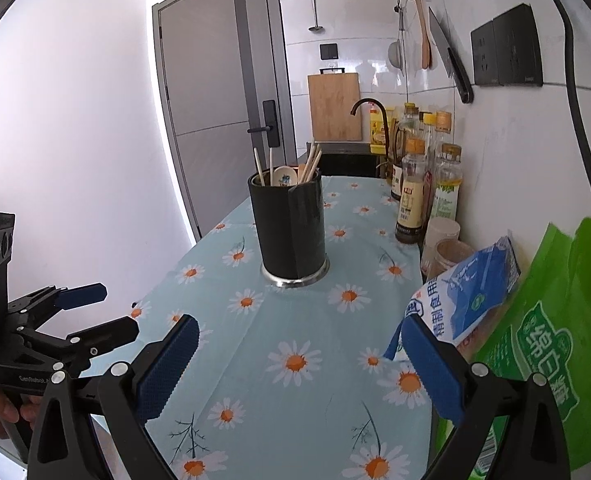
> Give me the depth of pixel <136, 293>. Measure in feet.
4.8
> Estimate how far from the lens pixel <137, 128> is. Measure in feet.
4.2
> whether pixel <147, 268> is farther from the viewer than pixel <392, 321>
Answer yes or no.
yes
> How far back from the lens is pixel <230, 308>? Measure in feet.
1.2
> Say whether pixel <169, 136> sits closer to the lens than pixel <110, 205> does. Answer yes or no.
no
